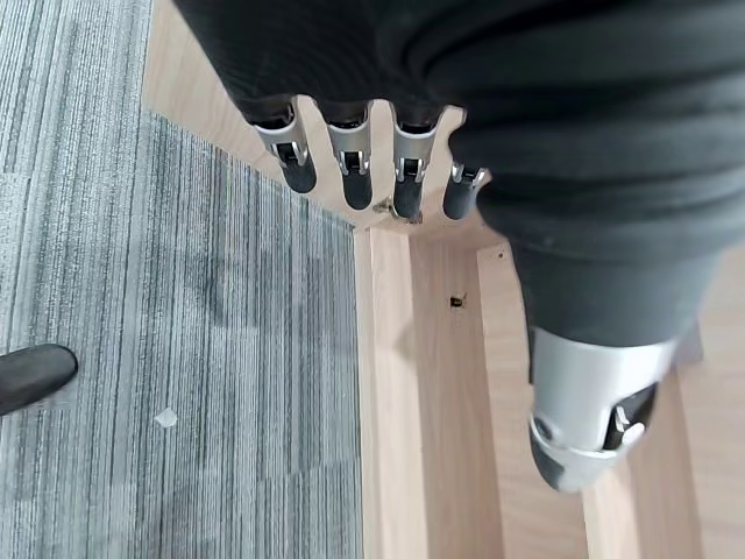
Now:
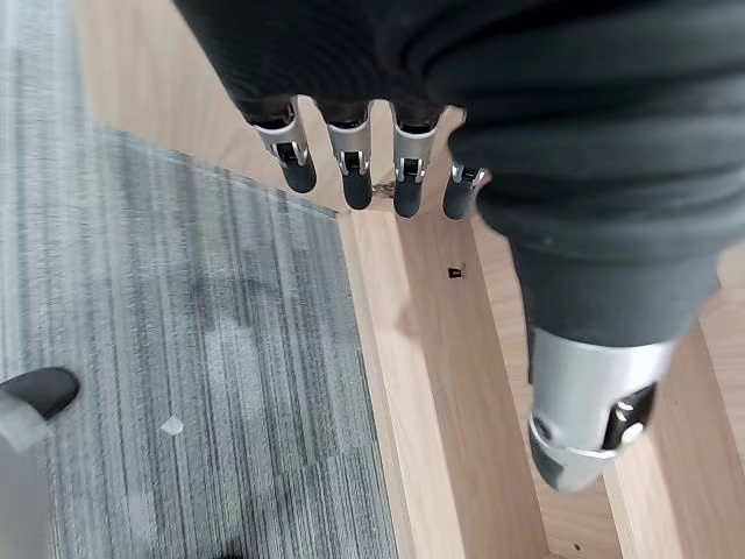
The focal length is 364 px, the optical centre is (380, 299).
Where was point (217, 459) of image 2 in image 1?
[204, 457]
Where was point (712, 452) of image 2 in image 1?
[680, 511]
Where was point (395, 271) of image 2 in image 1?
[401, 294]
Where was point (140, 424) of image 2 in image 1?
[134, 412]
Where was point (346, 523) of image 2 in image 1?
[319, 536]
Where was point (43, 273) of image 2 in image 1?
[63, 246]
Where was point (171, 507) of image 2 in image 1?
[153, 501]
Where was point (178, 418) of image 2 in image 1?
[173, 411]
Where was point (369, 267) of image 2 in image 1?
[378, 286]
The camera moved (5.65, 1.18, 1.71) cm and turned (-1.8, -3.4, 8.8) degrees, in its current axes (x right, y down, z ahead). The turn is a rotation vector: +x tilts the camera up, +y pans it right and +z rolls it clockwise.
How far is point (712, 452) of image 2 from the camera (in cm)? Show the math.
In image 1: (680, 511)
Lens distortion: small
Without the rotation = (680, 511) rotated by (1.8, 3.4, -8.8) degrees = (743, 456)
Parallax in x = 743 - 712 = 31 px
Pixels from centre = 743 - 380 = 363 px
Depth = (focal length * move right - pixels from centre * move ahead) / parallax = (364 * 5.65 - 363 * 1.71) / 31 = (2056.6 - 620.73) / 31 = 1435.87 / 31 = 46.3 cm
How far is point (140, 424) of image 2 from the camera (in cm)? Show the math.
In image 1: (134, 412)
Lens distortion: small
Without the rotation = (134, 412) rotated by (1.8, 3.4, -8.8) degrees = (185, 429)
Parallax in x = 185 - 140 = 45 px
Pixels from centre = 185 - 380 = -195 px
Depth = (focal length * move right - pixels from centre * move ahead) / parallax = (364 * 5.65 - (-195) * 1.71) / 45 = (2056.6 - (-333.45)) / 45 = 2390.05 / 45 = 53.1 cm
